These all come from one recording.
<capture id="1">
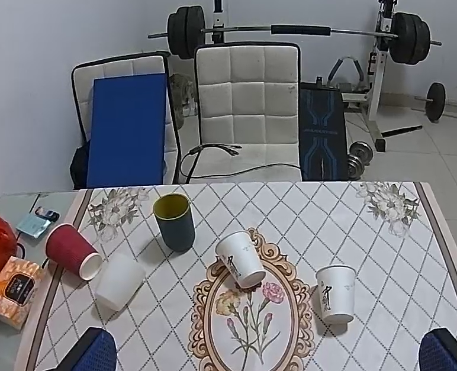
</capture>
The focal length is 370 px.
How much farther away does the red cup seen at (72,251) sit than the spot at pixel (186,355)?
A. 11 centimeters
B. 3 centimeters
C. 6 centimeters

A.

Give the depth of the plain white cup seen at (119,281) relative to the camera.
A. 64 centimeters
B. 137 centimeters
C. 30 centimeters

A.

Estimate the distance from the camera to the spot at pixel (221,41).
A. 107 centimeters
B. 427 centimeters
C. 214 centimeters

C.

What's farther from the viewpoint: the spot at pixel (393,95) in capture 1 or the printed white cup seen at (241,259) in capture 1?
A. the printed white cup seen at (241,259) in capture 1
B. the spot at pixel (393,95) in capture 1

B.

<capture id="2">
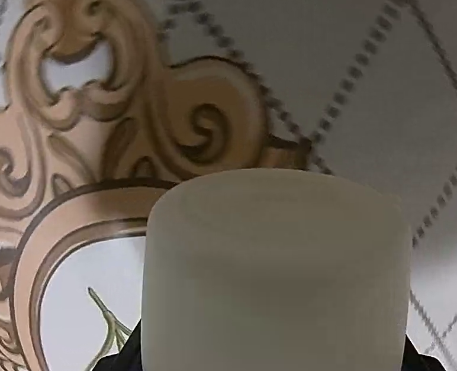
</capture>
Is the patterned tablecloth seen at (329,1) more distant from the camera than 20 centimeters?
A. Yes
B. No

B.

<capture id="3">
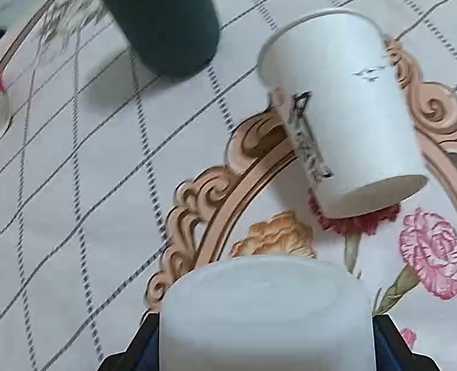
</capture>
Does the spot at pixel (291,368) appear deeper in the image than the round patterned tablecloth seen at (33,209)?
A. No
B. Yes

A.

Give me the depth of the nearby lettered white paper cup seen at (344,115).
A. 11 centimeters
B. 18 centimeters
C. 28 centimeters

B.

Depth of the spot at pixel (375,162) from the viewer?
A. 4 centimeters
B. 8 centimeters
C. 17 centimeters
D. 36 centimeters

C.

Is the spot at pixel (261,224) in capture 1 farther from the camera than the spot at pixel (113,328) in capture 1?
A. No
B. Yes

B.

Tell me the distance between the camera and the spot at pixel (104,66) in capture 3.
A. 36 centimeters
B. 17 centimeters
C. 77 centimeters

A.

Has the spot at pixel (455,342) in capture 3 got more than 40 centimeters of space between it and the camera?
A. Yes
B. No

B.

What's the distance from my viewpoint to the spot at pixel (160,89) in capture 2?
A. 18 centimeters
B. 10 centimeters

B.

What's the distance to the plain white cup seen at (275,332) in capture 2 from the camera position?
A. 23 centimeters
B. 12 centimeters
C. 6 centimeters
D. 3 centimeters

C.

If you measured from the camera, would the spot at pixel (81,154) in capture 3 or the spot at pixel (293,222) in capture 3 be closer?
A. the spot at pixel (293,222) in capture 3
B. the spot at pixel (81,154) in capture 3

A.

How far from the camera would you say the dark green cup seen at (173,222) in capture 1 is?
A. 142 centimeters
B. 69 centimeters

B.

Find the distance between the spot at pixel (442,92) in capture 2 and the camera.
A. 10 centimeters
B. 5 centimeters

A.

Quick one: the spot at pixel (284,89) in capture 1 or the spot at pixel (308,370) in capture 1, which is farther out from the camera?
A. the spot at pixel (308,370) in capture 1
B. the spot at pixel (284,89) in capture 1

B.

